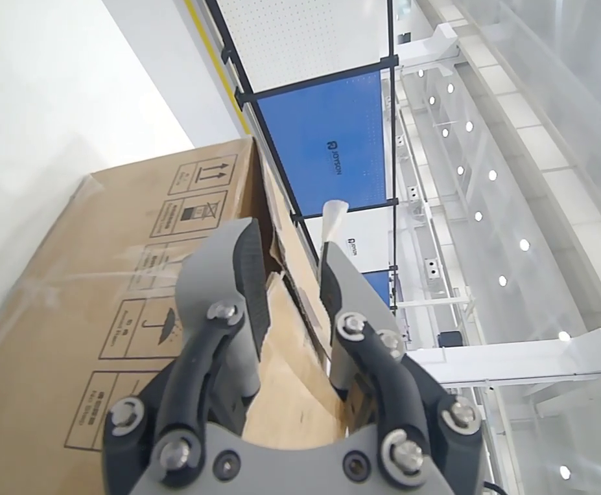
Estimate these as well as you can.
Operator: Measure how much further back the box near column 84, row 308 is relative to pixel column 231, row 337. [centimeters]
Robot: 8.3
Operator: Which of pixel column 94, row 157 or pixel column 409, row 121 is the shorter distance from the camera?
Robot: pixel column 94, row 157
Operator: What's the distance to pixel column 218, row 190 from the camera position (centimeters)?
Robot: 20.2
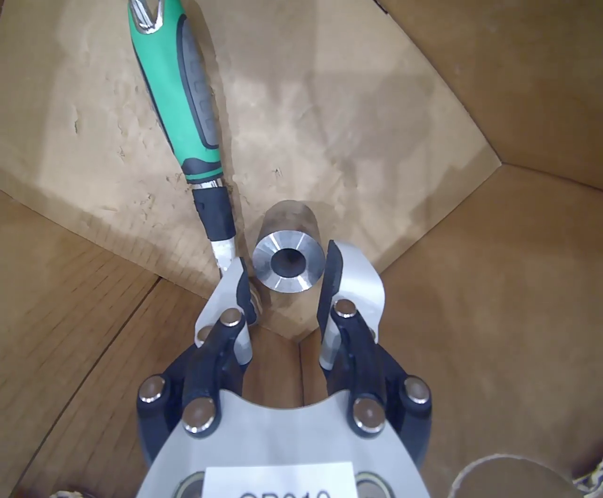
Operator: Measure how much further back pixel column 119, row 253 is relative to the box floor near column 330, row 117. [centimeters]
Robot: 4.5
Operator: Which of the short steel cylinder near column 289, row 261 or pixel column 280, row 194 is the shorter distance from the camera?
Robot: short steel cylinder near column 289, row 261
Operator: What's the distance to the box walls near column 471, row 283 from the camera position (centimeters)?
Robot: 12.5
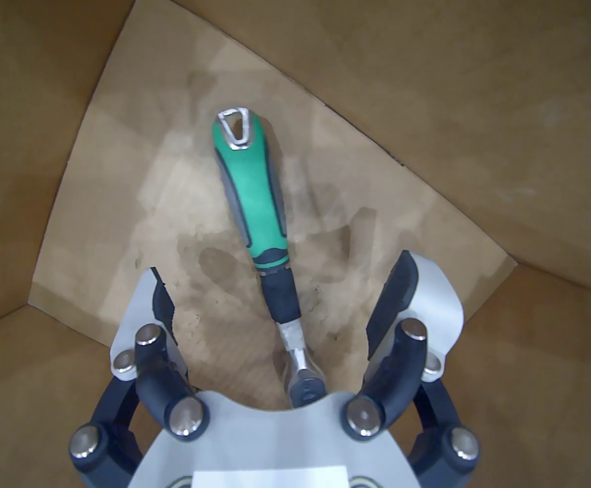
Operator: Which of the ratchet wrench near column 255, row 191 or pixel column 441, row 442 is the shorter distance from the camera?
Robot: pixel column 441, row 442
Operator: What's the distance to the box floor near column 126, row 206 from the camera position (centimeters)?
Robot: 15.2
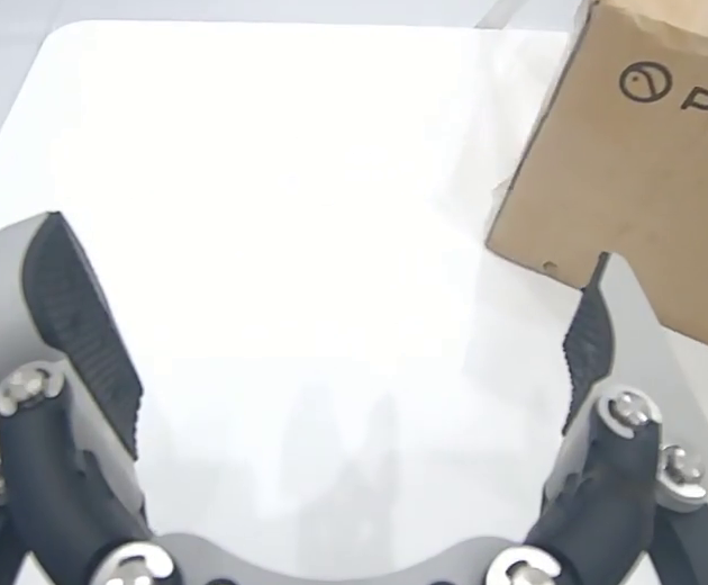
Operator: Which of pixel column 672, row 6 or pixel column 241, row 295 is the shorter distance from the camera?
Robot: pixel column 672, row 6
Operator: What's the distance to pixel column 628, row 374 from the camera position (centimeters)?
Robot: 9.6
